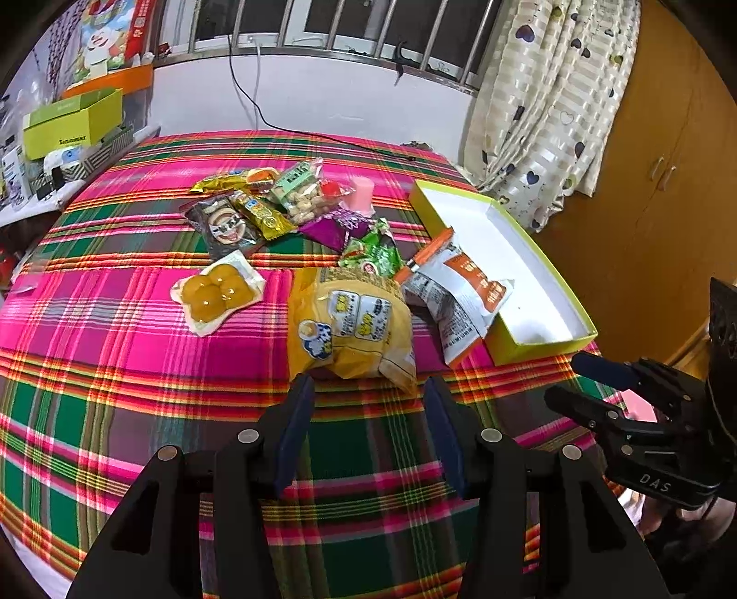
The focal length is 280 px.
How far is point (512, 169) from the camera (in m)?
0.76
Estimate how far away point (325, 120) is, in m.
0.70
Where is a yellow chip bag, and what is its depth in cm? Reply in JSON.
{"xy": [349, 319], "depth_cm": 17.1}
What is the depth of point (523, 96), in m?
0.58
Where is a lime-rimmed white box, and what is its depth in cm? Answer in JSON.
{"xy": [541, 321], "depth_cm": 27.8}
